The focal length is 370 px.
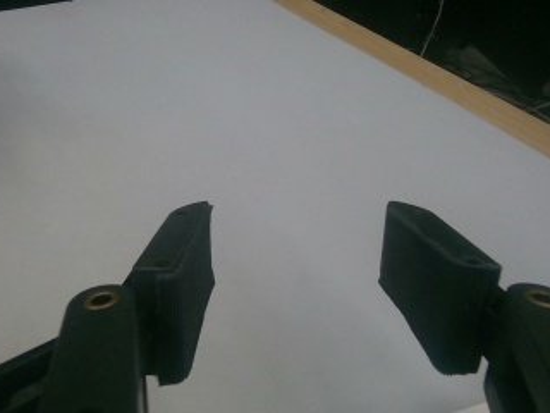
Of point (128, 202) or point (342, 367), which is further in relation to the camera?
point (128, 202)

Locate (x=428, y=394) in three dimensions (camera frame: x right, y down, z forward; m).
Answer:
(0.084, 0.104, 0.209)

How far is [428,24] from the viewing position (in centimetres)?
173.5

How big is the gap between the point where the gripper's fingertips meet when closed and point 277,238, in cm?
15.6

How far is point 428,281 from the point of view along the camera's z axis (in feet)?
0.264

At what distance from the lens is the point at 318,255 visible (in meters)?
0.262

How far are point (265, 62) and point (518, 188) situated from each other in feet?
0.941

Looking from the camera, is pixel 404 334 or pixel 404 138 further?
pixel 404 138

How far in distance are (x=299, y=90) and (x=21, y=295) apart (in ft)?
1.025

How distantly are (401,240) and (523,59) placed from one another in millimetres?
1914

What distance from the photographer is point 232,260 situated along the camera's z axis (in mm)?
251

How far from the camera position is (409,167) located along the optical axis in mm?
336

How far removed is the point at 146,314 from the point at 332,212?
233 millimetres

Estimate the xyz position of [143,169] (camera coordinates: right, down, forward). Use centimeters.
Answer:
(-10.7, -3.0, 29.8)

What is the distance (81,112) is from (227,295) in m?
0.232

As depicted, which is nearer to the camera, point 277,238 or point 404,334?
point 404,334

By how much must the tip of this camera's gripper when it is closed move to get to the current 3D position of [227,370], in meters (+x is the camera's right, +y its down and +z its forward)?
(-0.029, 0.084, 0.091)

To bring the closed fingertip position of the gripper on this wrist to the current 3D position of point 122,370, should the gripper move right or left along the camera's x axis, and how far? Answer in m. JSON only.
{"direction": "left", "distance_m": 0.024}

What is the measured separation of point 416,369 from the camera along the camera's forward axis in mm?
217

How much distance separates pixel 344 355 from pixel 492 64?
1.894 meters

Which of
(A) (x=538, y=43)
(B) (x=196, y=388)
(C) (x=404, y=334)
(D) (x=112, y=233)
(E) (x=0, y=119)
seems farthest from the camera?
(A) (x=538, y=43)

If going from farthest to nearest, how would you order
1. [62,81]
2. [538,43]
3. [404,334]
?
[538,43] → [62,81] → [404,334]

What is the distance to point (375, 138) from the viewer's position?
1.175 ft

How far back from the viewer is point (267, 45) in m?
0.461

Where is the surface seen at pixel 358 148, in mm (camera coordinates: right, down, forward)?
(76, -53, 345)

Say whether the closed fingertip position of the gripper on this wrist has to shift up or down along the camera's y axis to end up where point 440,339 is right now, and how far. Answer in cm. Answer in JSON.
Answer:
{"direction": "down", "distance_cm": 2.1}

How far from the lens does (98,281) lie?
0.753ft
